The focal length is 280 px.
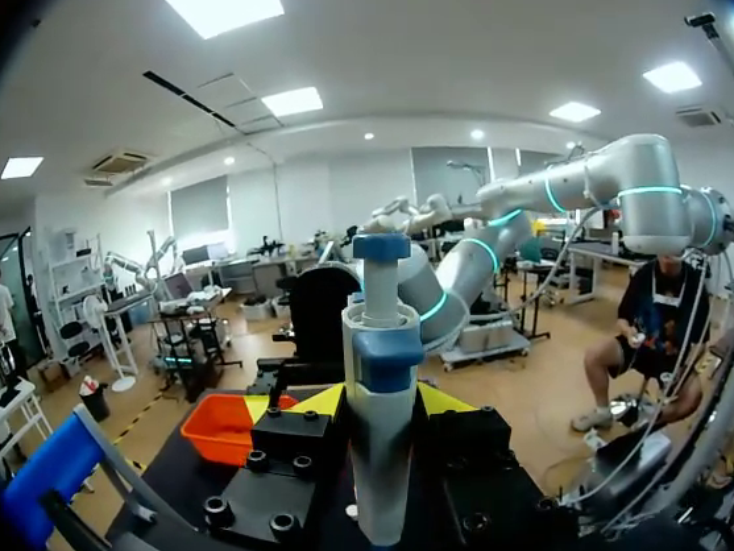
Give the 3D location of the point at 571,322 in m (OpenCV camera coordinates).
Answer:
(2.211, 0.501, 2.419)

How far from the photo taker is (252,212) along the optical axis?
5200 mm

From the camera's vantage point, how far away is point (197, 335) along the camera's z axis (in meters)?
2.374

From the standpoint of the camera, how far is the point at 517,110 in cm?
295.4

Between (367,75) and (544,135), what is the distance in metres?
3.375

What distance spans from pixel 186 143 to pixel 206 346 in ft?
8.945

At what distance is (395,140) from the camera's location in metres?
4.419

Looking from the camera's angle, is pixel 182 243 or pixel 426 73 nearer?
pixel 426 73

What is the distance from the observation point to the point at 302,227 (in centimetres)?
522.7

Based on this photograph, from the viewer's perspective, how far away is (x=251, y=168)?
16.084 feet

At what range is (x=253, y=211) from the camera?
519.1 cm

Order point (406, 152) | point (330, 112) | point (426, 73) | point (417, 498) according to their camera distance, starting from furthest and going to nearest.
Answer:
point (406, 152) → point (330, 112) → point (426, 73) → point (417, 498)

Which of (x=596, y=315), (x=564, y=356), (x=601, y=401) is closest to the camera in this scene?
(x=601, y=401)

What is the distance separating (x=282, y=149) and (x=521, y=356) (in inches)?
173.04

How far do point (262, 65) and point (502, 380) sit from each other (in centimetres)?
313.3

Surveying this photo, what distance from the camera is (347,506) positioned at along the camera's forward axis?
0.343m

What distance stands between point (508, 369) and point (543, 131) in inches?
153.19

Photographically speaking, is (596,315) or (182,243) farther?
(182,243)

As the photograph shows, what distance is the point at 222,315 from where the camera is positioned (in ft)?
13.095

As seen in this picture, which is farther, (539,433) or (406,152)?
(406,152)

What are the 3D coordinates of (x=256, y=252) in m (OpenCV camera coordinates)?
(-1.818, -0.382, 4.339)

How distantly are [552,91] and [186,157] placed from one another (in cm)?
501.1

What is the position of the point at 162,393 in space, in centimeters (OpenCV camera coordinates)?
(-186.2, 104.7, 186.1)
